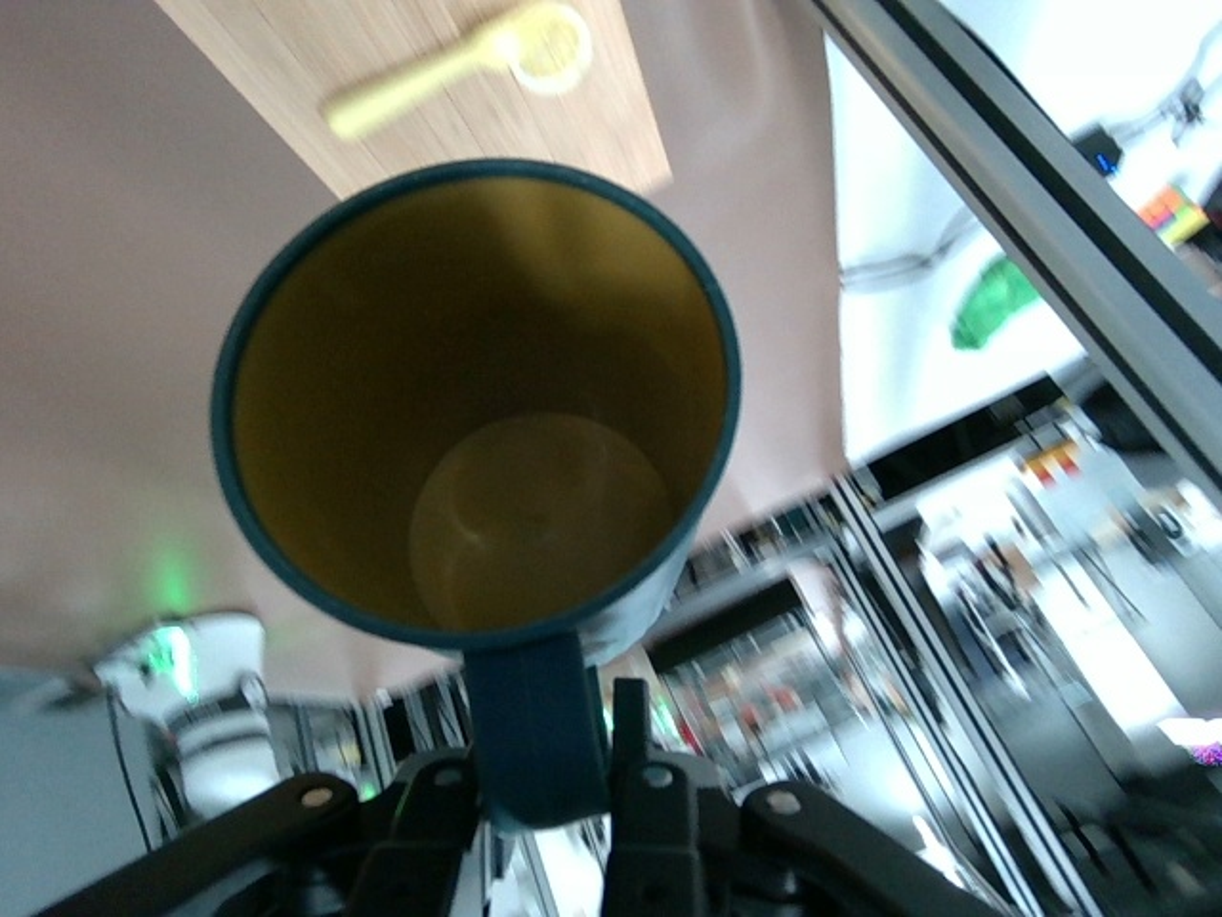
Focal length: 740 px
For my depth test, please say which of the handle at 537,705 and the cup is the farther object.
(A) the cup (B) the handle
A
Give me the width of the handle at 537,705, please.
(A) 0.034 m (B) 0.019 m
B
what is distance between the handle at 537,705 and the cup at 478,386
(A) 0.156 m (B) 0.253 m (C) 0.096 m (D) 0.059 m
C
